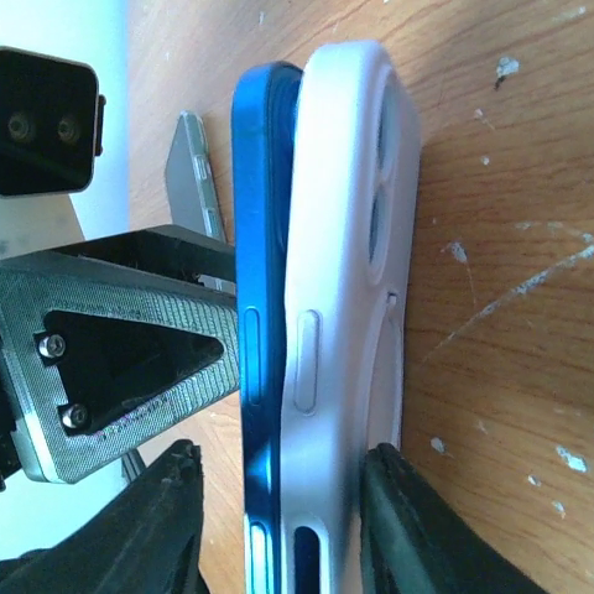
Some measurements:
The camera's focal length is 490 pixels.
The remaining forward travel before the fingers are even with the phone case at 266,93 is 1.6 centimetres.
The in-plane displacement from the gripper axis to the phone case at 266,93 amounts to 0.4 centimetres left and 6.6 centimetres up.
